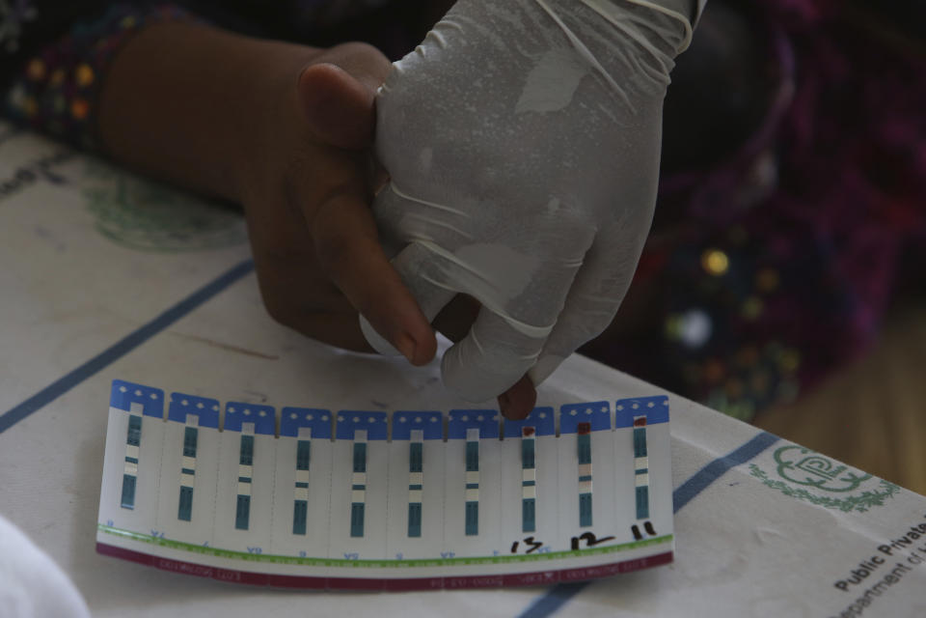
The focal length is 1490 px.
Roughly how long would you say the green edge band @ (378, 562) is?
Options: 15cm | 9cm
15cm
What depth would a depth sensor at the camera report for the green edge band @ (378, 562)?
Options: 24cm | 64cm | 15cm | 39cm
39cm
Please estimate the real-world length of the red border strip @ (386, 585), taking its longest visible dimension.
Options: 5cm | 8cm | 15cm
15cm
Is the row of test strips @ (360, 446) bigger than the blue cap on test strip @ (585, 416), or the other way around?
Options: the blue cap on test strip | the row of test strips
the row of test strips
Give me the depth of the blue cap on test strip @ (585, 416).
Options: 42cm | 23cm | 139cm | 76cm
42cm
In this picture, how far from the camera is the row of test strips @ (360, 446)?
Options: 41cm | 24cm
41cm
